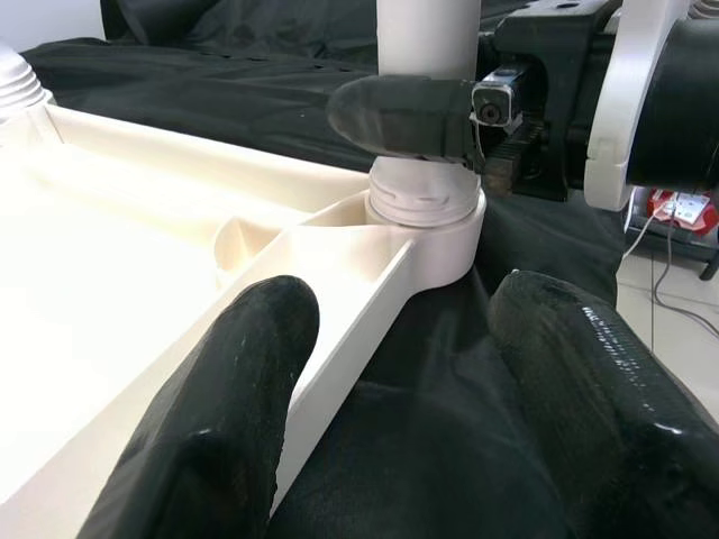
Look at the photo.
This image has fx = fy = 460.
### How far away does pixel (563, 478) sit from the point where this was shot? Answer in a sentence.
The depth is 2.7 inches.

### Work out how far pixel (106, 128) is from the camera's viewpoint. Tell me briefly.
11.6 inches or so.

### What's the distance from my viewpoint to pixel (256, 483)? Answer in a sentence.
It's about 2.5 inches away.

